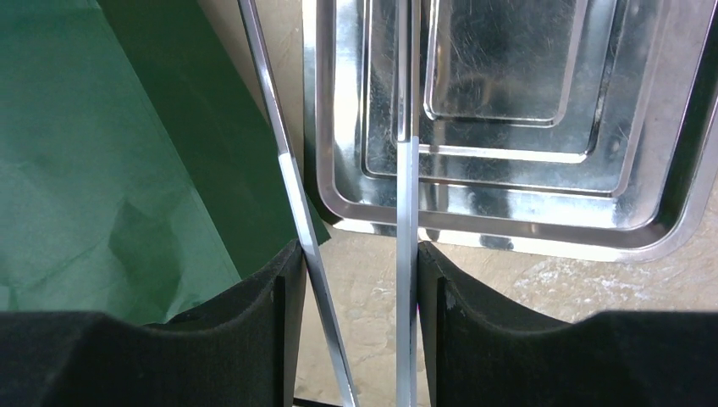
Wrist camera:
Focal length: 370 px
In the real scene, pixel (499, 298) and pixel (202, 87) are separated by 0.200 metres, point to point.
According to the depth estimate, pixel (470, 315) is 0.075 metres from the camera.
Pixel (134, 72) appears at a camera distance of 0.177 metres.
